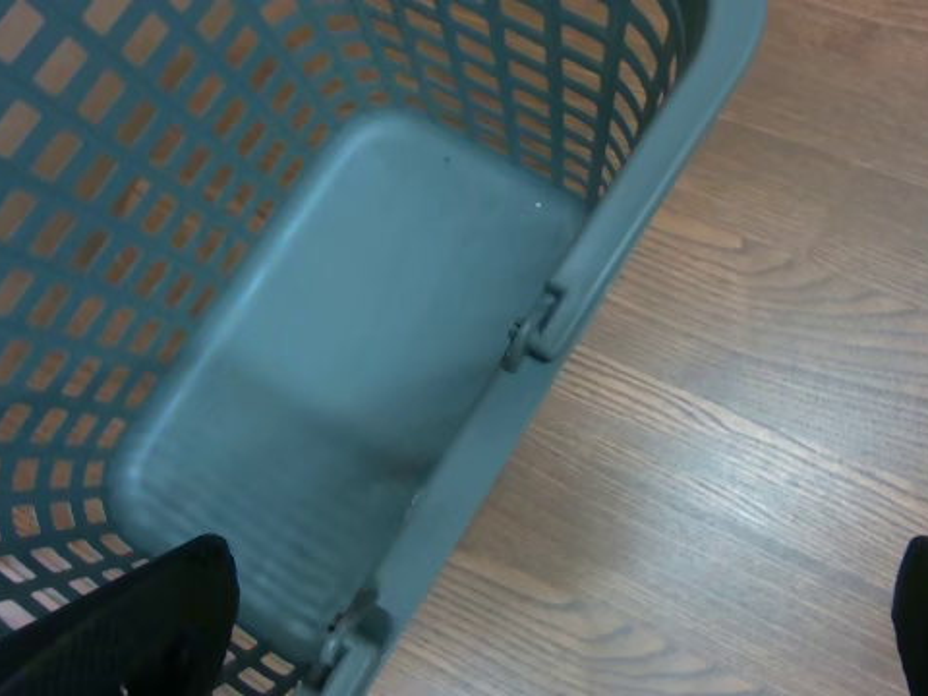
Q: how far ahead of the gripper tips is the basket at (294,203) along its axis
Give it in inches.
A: 15.6 inches along the approach axis.
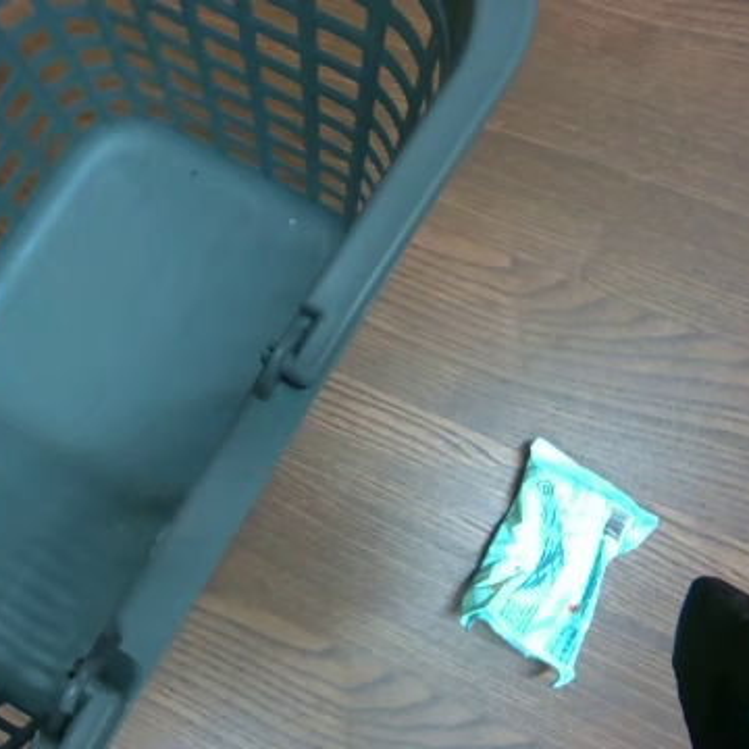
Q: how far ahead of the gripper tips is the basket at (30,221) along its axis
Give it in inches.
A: 15.6 inches along the approach axis.
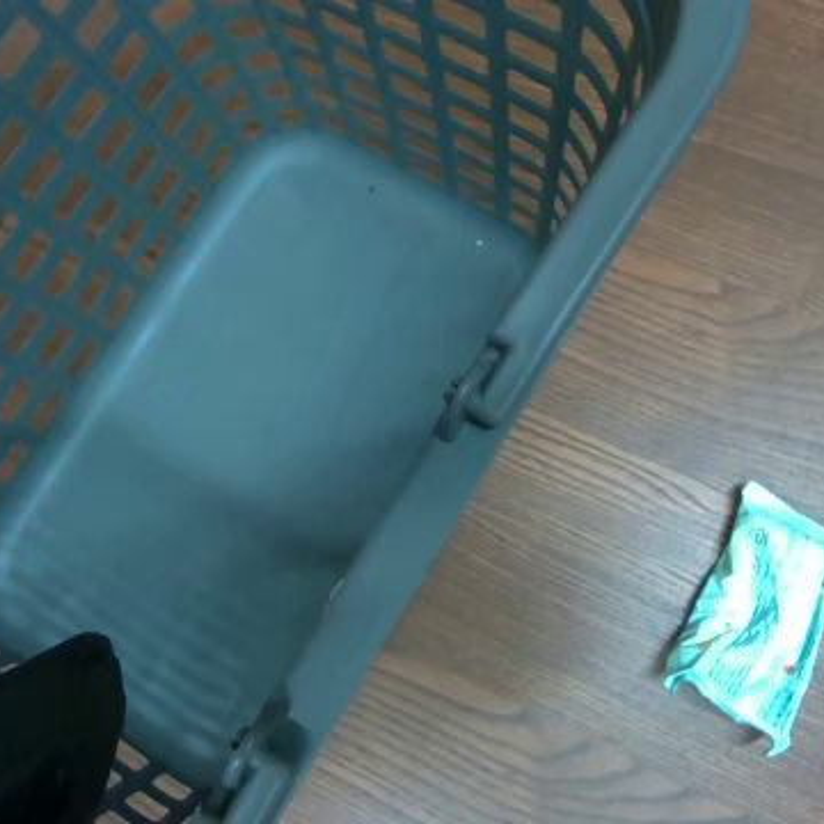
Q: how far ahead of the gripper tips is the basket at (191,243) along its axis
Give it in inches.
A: 15.5 inches along the approach axis.
